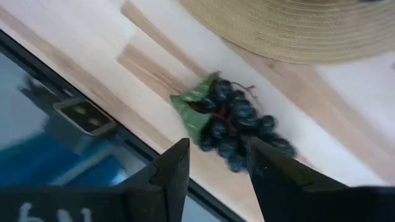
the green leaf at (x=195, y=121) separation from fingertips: 4 in.
